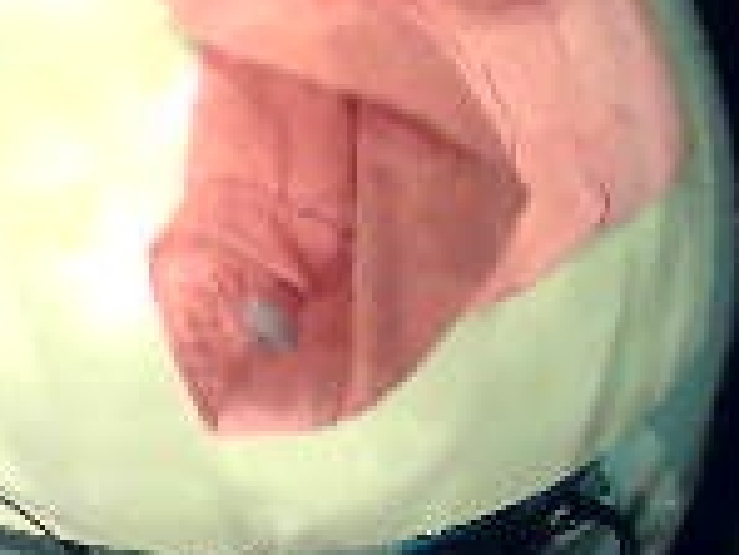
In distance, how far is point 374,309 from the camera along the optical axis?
0.14 meters

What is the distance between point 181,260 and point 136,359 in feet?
0.31

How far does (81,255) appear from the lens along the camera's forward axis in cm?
19.1

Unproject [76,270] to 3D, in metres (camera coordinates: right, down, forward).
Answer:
(-0.181, -0.003, 0.193)

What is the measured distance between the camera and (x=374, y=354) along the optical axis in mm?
143

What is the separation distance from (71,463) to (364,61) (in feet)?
1.17

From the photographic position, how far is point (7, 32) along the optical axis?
130 mm

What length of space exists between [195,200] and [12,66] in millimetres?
158

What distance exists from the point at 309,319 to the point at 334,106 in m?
0.11

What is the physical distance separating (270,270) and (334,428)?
5.77 inches

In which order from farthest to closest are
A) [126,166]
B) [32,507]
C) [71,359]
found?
[32,507], [71,359], [126,166]

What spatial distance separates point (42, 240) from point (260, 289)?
15.1 cm

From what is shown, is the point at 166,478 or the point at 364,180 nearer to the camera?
the point at 364,180

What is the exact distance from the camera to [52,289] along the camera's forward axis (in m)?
0.19

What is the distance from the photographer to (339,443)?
0.30 metres

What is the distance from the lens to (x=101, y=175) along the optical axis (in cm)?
18.3

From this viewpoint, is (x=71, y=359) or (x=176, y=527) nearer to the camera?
(x=71, y=359)

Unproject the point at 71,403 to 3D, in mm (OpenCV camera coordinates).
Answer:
(-208, 110, 221)

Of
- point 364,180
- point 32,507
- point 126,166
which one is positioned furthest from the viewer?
point 32,507

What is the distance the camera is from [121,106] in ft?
0.58

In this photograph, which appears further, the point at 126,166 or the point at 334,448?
the point at 334,448

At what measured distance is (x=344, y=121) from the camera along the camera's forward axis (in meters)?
0.21

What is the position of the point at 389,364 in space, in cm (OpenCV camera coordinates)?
(0.8, 2.9, 14.3)
